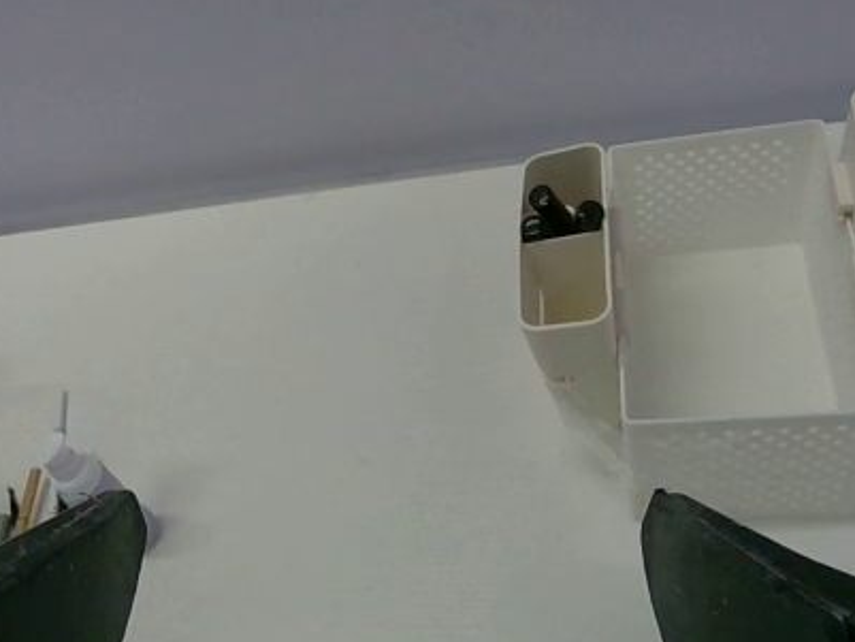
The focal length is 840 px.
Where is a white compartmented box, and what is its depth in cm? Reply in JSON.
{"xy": [785, 308], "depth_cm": 51.6}
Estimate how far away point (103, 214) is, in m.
0.801
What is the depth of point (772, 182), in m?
0.504
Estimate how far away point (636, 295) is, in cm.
55.1
